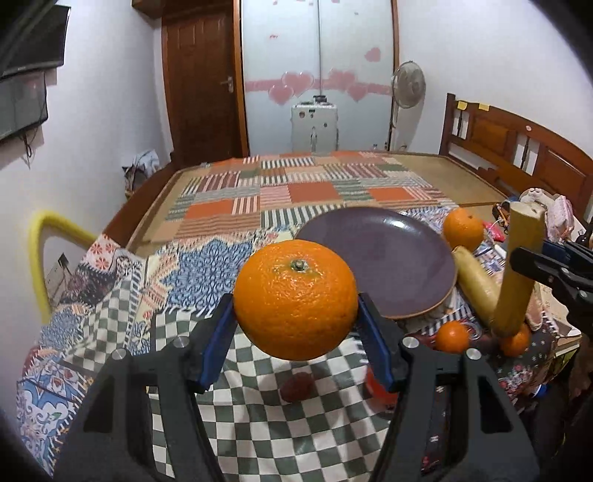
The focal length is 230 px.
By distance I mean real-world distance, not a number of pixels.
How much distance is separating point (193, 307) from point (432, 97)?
2120mm

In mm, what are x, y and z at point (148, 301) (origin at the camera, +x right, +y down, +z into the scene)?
(-178, 75, 223)

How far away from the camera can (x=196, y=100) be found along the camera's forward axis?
2.067 m

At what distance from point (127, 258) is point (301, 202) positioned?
586 millimetres

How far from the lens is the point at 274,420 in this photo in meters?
0.123

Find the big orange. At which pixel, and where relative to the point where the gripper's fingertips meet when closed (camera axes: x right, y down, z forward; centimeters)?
(295,299), offset (0.0, -1.0, -4.0)

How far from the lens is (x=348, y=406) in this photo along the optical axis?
134mm

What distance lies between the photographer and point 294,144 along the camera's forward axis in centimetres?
173.4

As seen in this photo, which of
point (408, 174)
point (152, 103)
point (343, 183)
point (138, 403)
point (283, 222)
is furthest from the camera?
point (152, 103)

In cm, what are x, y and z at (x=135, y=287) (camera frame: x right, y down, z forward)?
(-21.9, 6.5, 24.7)

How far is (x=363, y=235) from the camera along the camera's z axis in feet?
0.963

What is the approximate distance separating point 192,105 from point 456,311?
9.335 feet

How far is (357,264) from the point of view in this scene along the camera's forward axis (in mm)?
254

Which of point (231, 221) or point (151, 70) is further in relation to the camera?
point (151, 70)

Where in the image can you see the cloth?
(259, 419)

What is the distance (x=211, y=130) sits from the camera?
2313 millimetres

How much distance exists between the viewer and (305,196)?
0.828 m

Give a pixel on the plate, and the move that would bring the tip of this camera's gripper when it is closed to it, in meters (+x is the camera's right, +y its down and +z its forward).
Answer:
[386, 256], offset (0.108, -0.014, 0.132)

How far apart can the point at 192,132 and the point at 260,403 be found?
9.269 feet
